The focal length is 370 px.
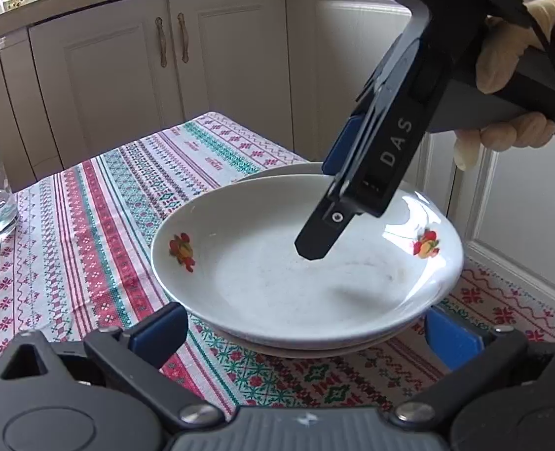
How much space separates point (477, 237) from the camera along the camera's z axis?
2.556 ft

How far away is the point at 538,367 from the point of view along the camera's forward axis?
73mm

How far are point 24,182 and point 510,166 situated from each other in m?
1.17

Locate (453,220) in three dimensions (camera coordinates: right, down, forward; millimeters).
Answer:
(425, -12, 819)

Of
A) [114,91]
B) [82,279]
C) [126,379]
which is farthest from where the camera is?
[114,91]

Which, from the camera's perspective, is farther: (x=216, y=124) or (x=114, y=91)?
(x=114, y=91)

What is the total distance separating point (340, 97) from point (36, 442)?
1047 mm

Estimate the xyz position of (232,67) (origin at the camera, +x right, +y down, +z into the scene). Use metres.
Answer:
(-0.141, -0.464, 1.015)

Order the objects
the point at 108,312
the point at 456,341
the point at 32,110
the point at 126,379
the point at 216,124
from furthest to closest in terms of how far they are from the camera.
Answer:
the point at 32,110 > the point at 216,124 > the point at 108,312 > the point at 456,341 > the point at 126,379

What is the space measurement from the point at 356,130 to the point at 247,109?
3.035ft

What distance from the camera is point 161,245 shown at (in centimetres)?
19.7

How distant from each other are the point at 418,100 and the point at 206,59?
0.95 metres

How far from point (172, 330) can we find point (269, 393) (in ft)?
0.31

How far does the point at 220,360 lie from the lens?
0.689 ft

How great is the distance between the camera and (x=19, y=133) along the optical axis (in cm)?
75.3

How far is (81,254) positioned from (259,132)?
0.95 m

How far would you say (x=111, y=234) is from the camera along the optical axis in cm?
32.7

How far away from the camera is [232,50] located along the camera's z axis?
3.231ft

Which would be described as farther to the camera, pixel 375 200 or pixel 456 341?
pixel 375 200

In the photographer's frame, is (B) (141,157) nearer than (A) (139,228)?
No

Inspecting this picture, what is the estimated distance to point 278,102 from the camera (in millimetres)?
1169

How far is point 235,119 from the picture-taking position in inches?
43.78

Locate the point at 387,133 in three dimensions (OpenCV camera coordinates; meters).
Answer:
(0.048, -0.040, 0.152)
